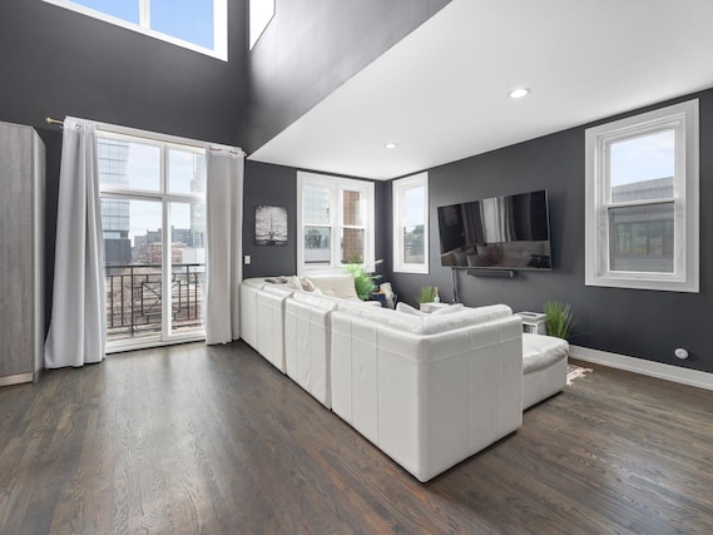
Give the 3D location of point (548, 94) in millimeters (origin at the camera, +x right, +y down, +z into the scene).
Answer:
(1627, -1466, 2847)

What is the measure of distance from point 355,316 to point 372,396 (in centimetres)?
49

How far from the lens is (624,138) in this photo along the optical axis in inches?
131

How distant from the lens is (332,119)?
3.34 meters

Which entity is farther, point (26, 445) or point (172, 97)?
point (172, 97)

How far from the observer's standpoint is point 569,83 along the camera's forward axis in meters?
2.66

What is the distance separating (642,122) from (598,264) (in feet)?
4.58

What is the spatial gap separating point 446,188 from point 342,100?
263 cm

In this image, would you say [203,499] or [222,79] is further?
[222,79]

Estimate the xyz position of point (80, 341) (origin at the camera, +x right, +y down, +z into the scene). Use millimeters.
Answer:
(-2912, 781, 3640)

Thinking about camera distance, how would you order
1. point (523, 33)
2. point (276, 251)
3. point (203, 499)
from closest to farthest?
point (203, 499), point (523, 33), point (276, 251)

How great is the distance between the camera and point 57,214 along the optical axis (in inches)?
146

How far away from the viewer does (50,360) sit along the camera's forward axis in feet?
11.7

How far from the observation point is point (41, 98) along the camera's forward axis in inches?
143

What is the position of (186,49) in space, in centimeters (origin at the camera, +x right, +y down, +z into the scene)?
(-220, -282, 442)

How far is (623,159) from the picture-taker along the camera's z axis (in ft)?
11.0

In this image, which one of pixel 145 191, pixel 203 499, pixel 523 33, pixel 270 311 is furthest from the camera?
pixel 145 191

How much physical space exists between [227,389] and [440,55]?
10.2ft

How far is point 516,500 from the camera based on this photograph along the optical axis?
5.29 ft

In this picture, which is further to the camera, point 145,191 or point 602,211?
point 145,191

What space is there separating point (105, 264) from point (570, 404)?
5.02m

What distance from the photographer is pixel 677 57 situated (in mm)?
2295

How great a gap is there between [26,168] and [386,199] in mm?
4719
